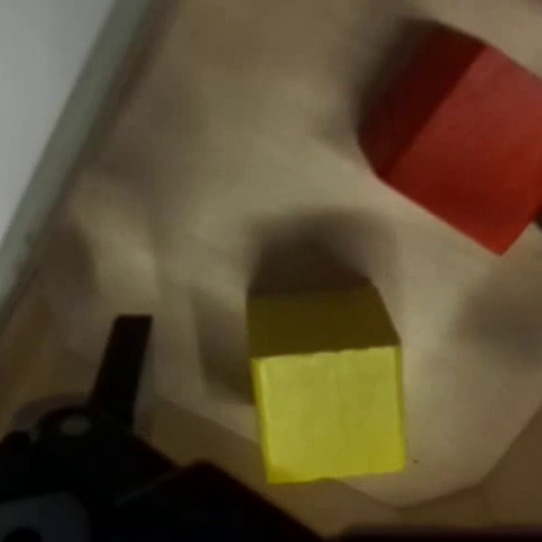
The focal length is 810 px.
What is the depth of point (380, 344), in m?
0.160
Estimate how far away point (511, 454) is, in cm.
20.0
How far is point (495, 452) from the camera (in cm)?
20.3
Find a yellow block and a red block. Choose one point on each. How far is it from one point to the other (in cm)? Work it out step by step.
Yellow block: pixel (323, 340), depth ≈ 16.3 cm
Red block: pixel (477, 140), depth ≈ 14.4 cm
Offset in the image plane ≈ 4.5 cm
Depth offset = 16.3 - 14.4 = 1.9 cm
Straight-line distance = √(offset in the image plane² + depth offset²) = √(4.5² + 1.9²) = 4.9 cm
